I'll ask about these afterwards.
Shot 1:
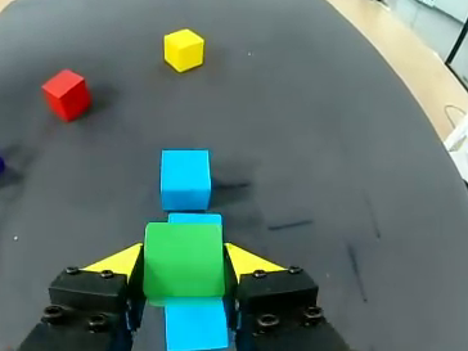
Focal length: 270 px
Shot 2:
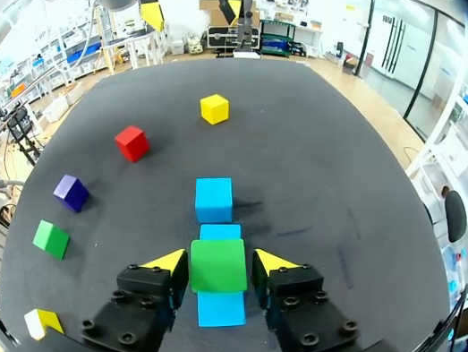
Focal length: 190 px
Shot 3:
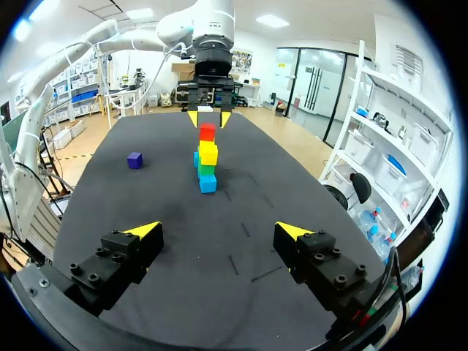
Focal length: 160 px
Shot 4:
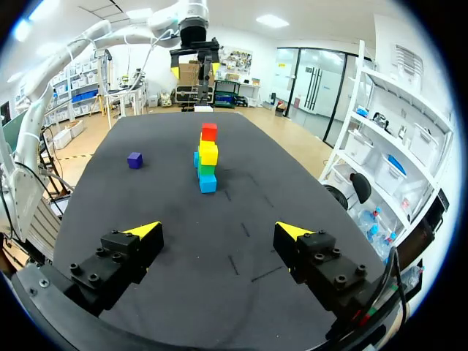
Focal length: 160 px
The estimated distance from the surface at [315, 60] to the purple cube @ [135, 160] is 4.386 m.
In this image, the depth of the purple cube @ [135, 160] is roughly 0.338 m.
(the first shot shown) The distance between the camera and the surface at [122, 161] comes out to 0.193 m.
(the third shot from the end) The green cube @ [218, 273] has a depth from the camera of 0.085 m.
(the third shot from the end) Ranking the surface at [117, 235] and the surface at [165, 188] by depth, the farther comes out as the surface at [165, 188].
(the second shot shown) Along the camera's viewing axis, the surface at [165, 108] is 0.294 m out.
